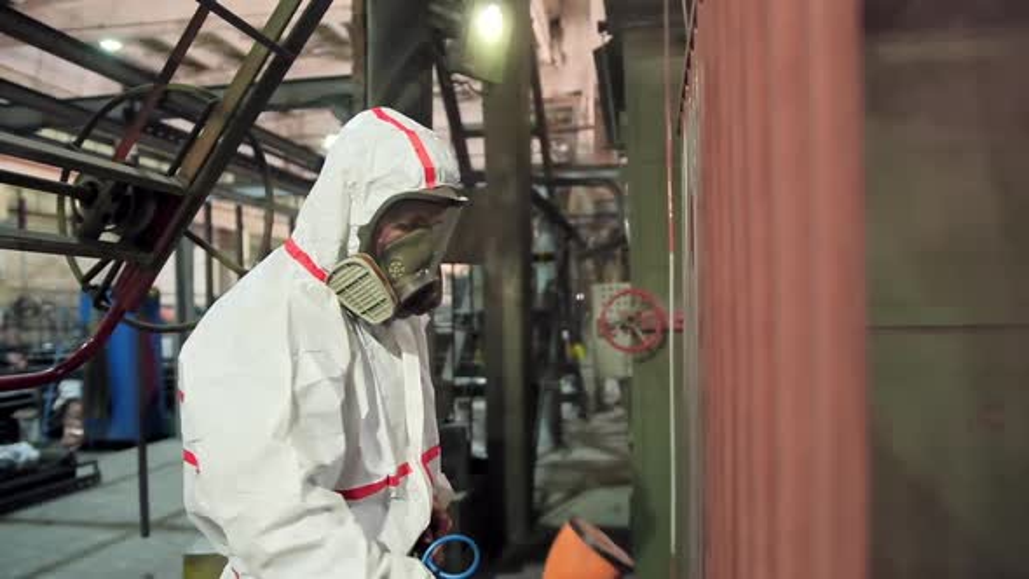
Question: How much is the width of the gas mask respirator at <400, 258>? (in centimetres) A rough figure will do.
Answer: ~20 cm

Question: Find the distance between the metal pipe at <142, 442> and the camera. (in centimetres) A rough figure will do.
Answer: ~359 cm

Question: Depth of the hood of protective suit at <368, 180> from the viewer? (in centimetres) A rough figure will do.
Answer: ~162 cm

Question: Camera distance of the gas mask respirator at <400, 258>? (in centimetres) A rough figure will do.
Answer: ~165 cm

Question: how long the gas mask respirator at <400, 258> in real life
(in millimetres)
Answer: ~307 mm

